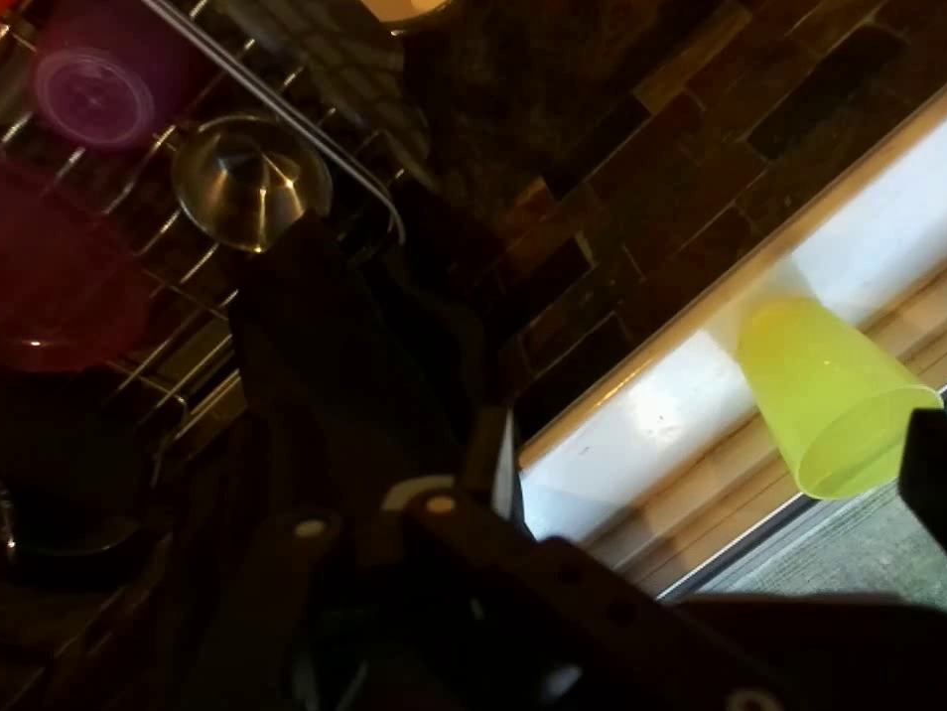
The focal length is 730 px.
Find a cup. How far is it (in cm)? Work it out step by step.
Position in the image: (837, 393)
Edge pixels: (780, 451), (867, 339)
Size in the image = √((867 − 780)² + (451 − 339)²) = 142 px
Real size ≈ 6.6 cm
Distance from the camera = focal length × real size / size in the image = 730 × 6.6 / 142 = 33.9 cm
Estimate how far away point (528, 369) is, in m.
0.494
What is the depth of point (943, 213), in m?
0.378
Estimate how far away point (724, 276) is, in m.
0.385
